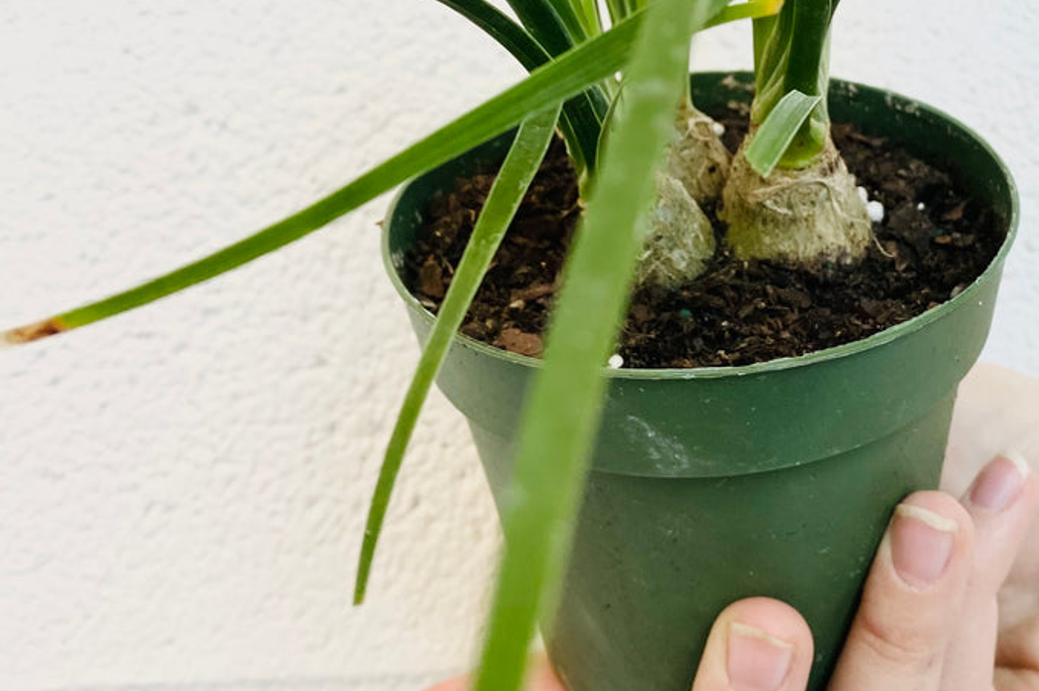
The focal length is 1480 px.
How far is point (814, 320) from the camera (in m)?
0.244
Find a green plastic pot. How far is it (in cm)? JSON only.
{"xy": [732, 454], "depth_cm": 22.6}
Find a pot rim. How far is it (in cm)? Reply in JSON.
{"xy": [779, 361], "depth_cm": 21.7}
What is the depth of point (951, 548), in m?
0.257
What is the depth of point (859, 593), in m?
0.268
